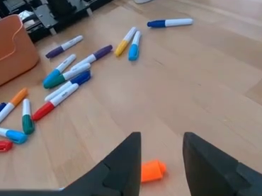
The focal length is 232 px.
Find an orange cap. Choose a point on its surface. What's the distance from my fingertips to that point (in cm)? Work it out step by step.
Where the fingertips would meet: pixel (167, 146), depth ≈ 10.9 cm
Orange cap: pixel (153, 170), depth ≈ 22.6 cm
Forward = object depth - fingertip depth = 22.6 - 10.9 = 11.7 cm
Right of the fingertips ≈ -0.3 cm
Down from the fingertips ≈ 4.3 cm
Straight-line distance = sqrt(forward^2 + right^2 + down^2) = sqrt(11.7^2 + (-0.3)^2 + 4.3^2) = 12.5 cm
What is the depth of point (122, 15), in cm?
52.5
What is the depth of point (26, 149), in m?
0.31
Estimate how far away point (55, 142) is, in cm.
30.4
